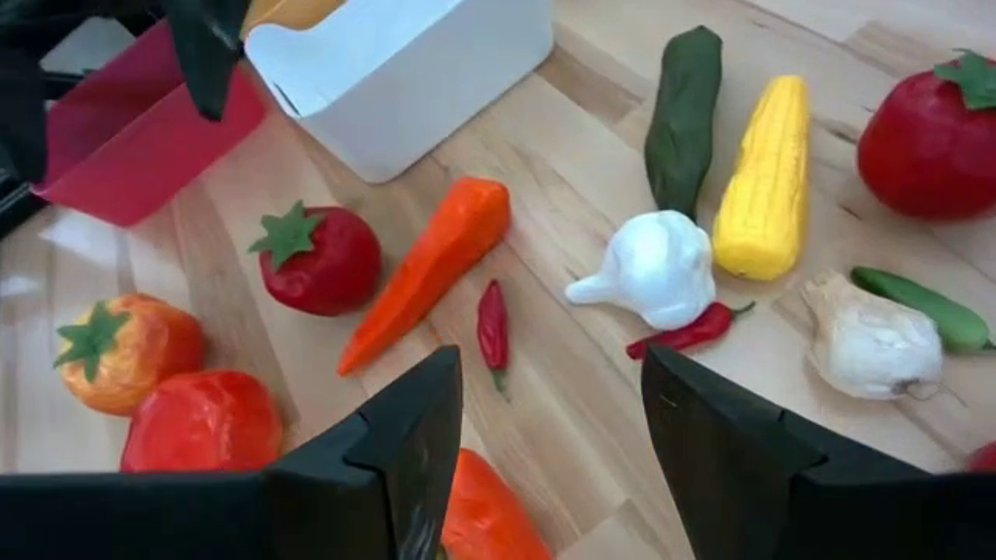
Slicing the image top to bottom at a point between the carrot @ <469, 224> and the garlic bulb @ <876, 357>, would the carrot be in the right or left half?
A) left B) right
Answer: A
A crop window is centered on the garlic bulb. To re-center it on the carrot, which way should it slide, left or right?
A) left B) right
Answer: A
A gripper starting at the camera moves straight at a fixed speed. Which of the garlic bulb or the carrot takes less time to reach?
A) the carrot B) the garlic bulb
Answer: B
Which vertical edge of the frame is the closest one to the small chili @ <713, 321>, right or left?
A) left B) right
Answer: B
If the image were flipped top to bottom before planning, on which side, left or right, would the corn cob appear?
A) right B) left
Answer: A
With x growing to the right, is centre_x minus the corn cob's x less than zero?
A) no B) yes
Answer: B
